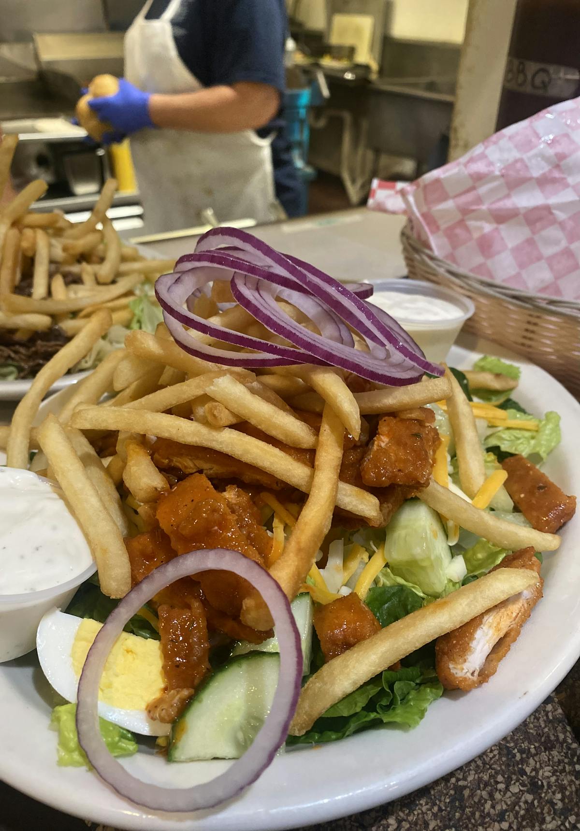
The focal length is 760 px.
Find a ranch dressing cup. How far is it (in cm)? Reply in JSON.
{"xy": [425, 312], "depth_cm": 36.2}
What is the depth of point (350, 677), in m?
0.215
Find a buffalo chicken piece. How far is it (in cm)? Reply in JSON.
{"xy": [487, 633], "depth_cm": 22.6}
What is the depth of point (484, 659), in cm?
22.2
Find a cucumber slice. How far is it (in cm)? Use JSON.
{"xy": [226, 709], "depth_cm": 21.5}
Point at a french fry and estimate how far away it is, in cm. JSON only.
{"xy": [225, 445], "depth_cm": 23.9}
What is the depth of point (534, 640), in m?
0.231
